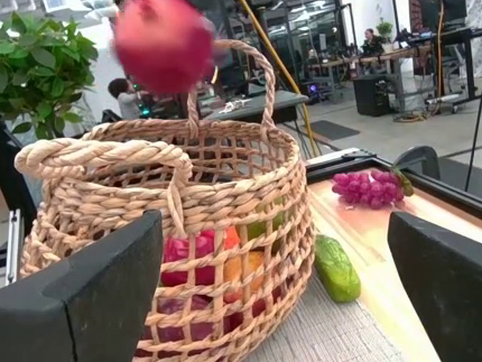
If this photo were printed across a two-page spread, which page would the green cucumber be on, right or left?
right
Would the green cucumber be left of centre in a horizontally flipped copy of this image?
yes
